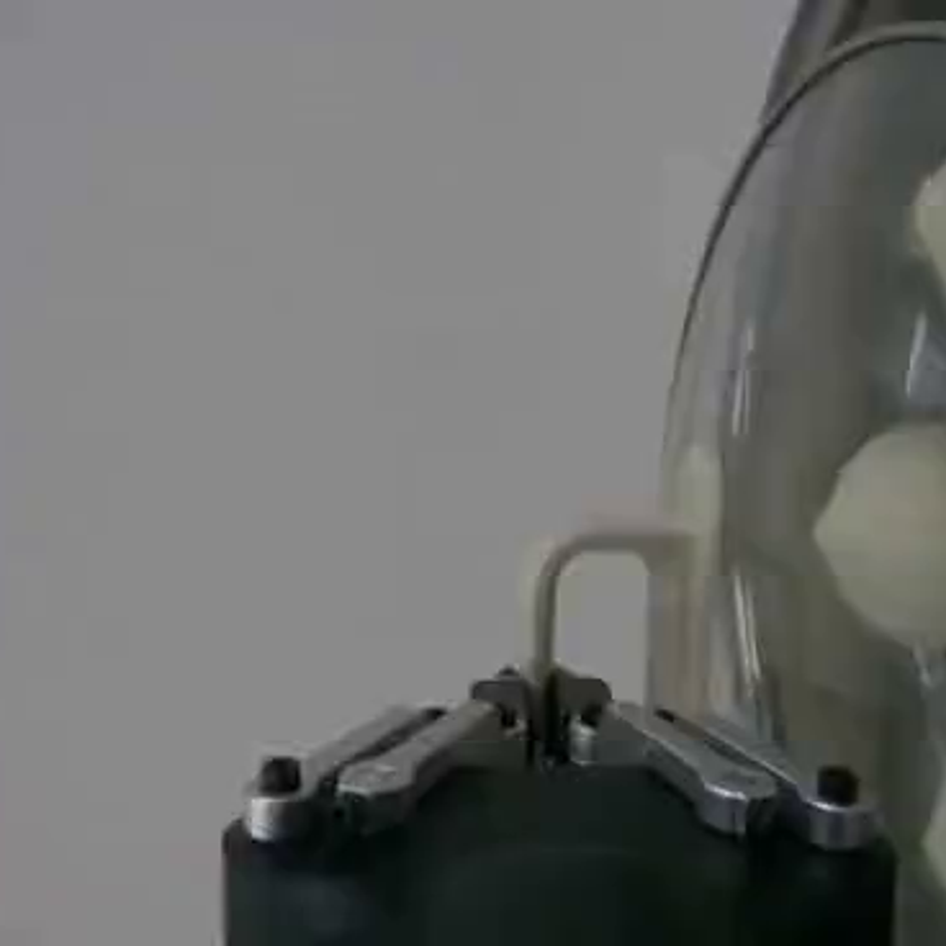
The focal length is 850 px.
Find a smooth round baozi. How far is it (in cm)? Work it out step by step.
Location: (913, 530)
Endpoints: (915, 425), (915, 643)
Apparent span = 643 - 425 = 218 px
Real span ≈ 6.9 cm
Depth = focal length · real span / apparent span = 850 · 6.9 / 218 = 26.9 cm
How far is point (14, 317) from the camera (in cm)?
55.7
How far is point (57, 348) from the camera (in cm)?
55.9
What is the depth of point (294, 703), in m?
0.578
